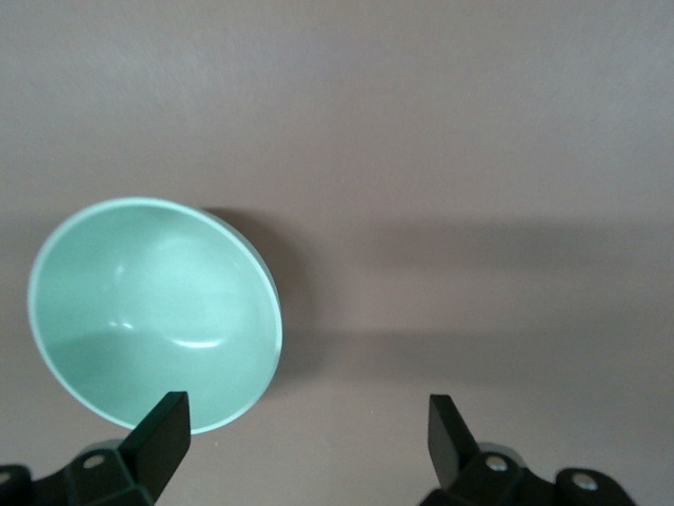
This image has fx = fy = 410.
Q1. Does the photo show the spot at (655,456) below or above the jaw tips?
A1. below

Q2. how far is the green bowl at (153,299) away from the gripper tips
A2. about 15.5 centimeters

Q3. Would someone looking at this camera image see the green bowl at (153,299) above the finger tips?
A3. yes

